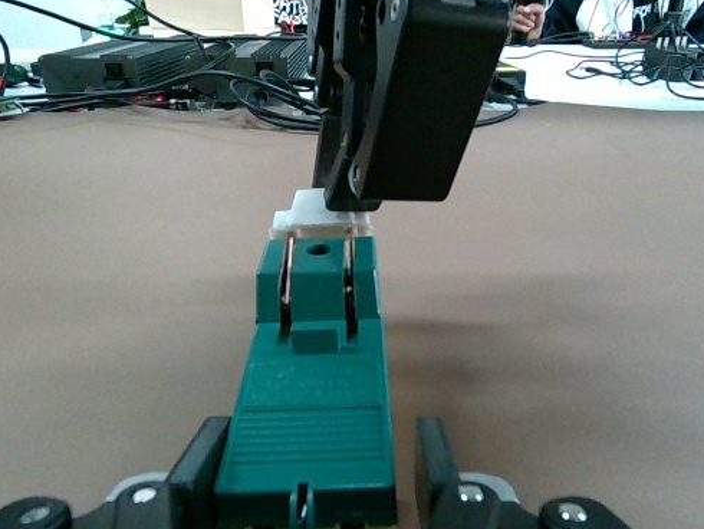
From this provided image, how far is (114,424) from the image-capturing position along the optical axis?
19.4 centimetres

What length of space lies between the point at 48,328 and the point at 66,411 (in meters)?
0.06

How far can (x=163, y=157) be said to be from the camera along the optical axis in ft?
1.55

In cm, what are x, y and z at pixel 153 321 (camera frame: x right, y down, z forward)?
(-8.8, 2.5, 25.0)

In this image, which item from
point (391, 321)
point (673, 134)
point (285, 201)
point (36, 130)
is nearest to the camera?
point (391, 321)

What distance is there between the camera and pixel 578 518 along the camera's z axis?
0.340 ft

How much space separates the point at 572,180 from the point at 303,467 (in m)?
0.34

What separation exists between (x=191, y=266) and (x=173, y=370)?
0.09 meters

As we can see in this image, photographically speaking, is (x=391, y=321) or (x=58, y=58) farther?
(x=58, y=58)

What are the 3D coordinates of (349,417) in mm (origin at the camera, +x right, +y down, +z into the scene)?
(0, 41, 150)

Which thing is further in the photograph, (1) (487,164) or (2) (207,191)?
(1) (487,164)

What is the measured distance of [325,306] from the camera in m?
0.19

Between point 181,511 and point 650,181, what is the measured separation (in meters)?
0.39

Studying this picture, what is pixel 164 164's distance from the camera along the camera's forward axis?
45.2 centimetres

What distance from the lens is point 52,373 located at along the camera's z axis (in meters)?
0.22

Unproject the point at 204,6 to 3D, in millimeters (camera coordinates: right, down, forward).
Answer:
(-279, -489, 1056)

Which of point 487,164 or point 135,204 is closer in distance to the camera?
point 135,204

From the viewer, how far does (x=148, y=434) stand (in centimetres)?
18.9

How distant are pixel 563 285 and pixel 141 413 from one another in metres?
0.20

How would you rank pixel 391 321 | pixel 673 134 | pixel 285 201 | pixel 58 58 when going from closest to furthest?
pixel 391 321
pixel 285 201
pixel 673 134
pixel 58 58

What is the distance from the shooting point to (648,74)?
2.644 feet

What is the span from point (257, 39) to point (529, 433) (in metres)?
0.69

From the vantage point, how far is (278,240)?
208 millimetres
